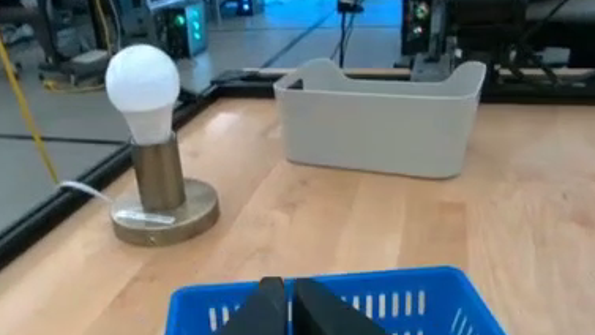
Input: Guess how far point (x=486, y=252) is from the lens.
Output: 394 mm
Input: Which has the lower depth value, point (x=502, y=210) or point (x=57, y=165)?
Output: point (x=502, y=210)
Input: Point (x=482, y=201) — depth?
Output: 467 mm
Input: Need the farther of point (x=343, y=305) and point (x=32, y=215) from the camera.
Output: point (x=32, y=215)
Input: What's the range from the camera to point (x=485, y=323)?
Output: 244 mm
